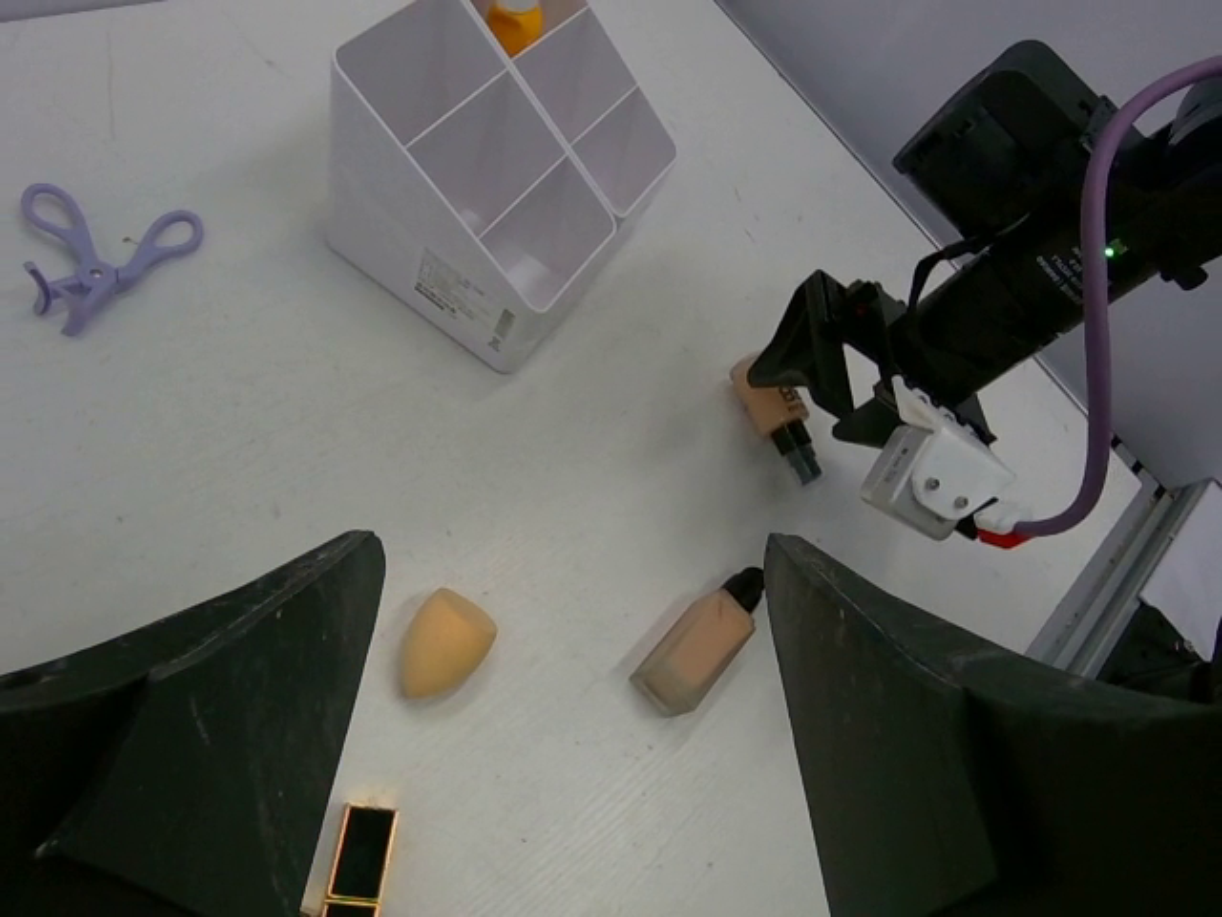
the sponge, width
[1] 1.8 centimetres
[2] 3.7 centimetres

[2]

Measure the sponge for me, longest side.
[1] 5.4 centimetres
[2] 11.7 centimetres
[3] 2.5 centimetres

[1]

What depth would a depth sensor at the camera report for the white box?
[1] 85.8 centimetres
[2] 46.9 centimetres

[2]

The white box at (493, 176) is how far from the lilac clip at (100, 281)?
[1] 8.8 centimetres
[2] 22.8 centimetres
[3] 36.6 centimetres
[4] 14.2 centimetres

[2]

